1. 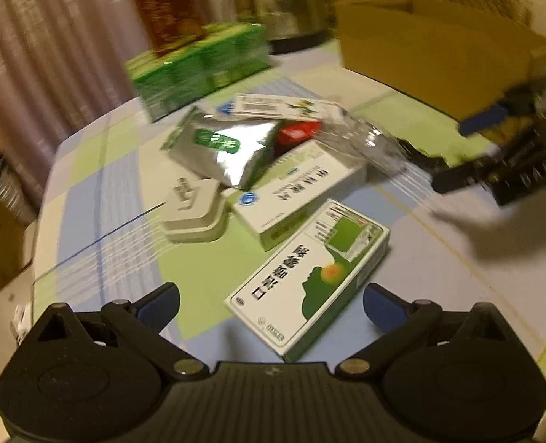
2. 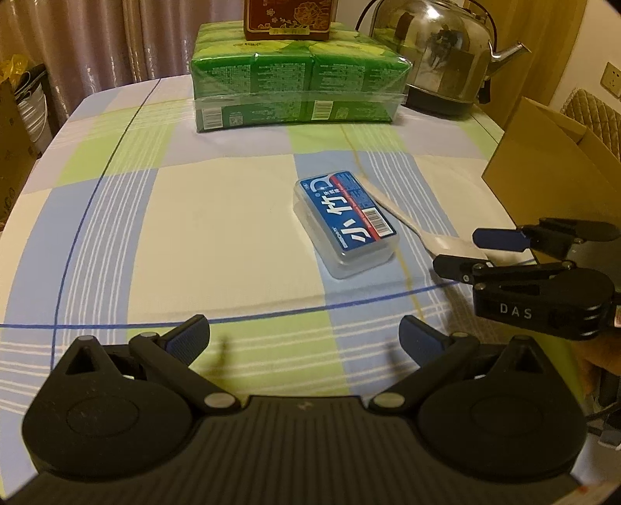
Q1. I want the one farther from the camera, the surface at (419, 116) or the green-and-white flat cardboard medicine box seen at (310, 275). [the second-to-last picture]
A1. The surface at (419, 116)

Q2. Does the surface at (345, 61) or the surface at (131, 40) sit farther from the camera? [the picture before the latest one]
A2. The surface at (131, 40)

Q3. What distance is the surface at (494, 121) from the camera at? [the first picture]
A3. 187mm

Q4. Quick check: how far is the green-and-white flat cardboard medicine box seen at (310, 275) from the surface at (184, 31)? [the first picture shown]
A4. 497mm

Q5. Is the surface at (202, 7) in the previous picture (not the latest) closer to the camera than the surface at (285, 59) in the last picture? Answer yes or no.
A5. No

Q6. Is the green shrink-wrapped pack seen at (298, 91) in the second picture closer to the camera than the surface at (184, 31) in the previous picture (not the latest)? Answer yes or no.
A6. Yes

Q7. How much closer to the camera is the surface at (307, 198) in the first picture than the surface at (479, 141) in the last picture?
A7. 151mm

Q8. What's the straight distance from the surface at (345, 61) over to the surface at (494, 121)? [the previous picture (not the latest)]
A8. 328mm

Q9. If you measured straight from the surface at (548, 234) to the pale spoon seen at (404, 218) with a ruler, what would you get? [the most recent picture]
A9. 133mm

